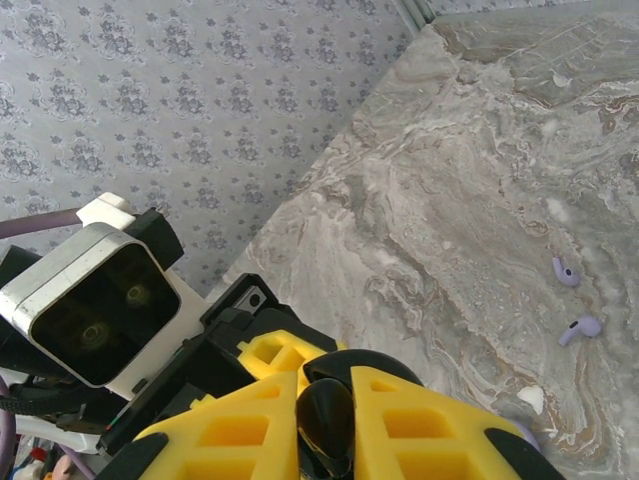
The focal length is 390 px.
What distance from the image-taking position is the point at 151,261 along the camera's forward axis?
5.39 inches

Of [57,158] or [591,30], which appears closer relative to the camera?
[591,30]

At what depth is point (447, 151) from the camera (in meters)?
0.515

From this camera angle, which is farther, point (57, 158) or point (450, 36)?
point (450, 36)

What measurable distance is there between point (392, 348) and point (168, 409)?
1.018 feet

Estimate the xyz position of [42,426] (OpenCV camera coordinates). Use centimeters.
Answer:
(-27.2, 18.1, 37.7)

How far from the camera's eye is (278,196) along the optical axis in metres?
0.787

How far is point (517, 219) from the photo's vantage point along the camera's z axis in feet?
1.312

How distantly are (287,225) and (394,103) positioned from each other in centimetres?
27.6

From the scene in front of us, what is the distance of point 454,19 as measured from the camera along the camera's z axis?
66.6 centimetres

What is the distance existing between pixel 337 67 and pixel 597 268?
22.65 inches

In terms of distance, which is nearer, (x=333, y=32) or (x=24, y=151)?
(x=24, y=151)

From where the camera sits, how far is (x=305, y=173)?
78.4cm

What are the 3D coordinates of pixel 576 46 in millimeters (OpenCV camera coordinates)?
(307, -232, 463)

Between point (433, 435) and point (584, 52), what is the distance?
0.540m

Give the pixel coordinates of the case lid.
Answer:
(374, 362)

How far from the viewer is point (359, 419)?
0.223ft

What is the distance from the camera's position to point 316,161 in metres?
0.792
